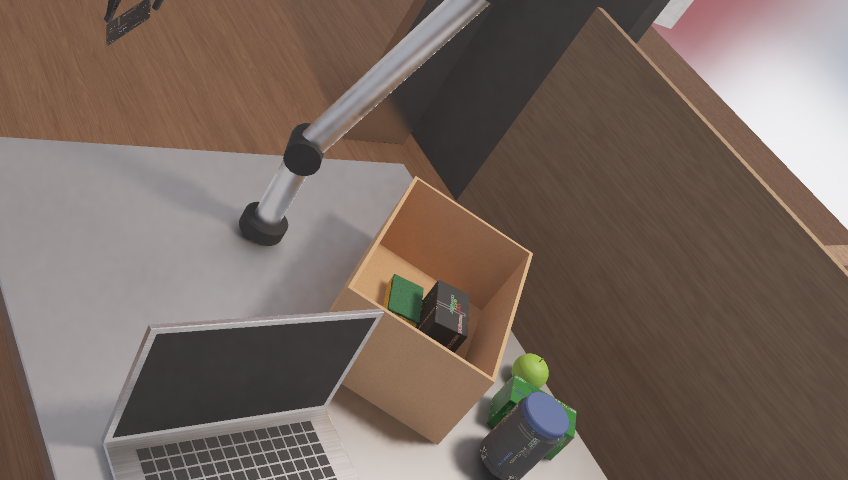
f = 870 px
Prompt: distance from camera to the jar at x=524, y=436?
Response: approximately 134 cm

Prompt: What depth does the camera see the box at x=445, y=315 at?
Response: approximately 149 cm

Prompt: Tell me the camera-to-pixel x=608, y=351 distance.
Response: approximately 184 cm

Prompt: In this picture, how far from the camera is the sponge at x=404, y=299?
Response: approximately 154 cm

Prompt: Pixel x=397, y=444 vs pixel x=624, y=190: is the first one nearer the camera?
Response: yep

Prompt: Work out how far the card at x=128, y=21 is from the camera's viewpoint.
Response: approximately 130 cm

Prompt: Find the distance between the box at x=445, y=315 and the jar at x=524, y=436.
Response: approximately 26 cm

